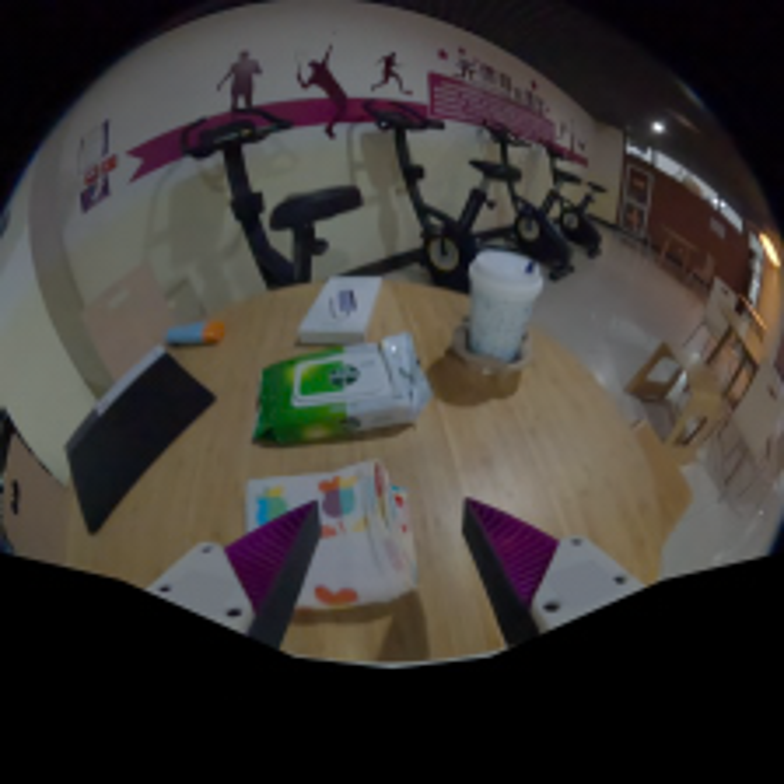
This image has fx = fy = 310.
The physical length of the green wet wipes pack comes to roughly 196 mm.
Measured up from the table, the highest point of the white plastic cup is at 154 mm.
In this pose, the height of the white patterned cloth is 59 mm.
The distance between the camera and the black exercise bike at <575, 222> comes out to 3001 mm.
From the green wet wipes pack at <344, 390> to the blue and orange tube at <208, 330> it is 331 mm.
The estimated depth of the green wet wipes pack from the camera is 341 mm.
